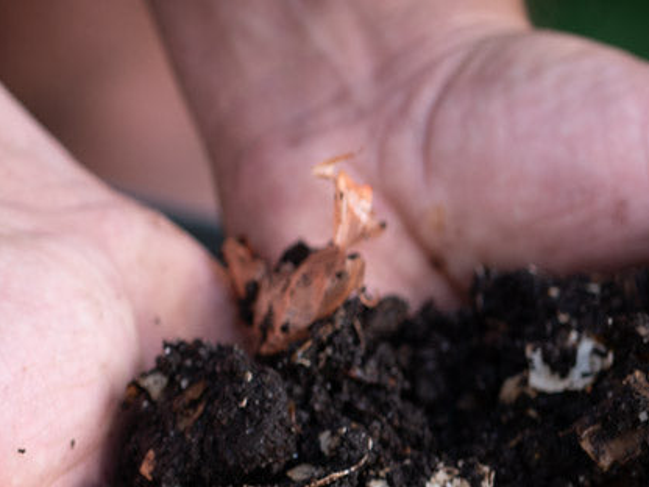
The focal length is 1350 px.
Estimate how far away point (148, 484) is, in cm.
27.1
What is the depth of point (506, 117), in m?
0.339
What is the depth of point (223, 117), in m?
0.403
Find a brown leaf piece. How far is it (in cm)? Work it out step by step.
Pixel: (301, 272)
Endpoints: (253, 330), (372, 189)
Apparent size = √((372 - 253)² + (330 - 189)²) = 185 px
Actual size ≈ 4.1 cm
Distance from the camera = focal length × actual size / apparent size = 1350 × 4.1 / 185 = 29.9 cm
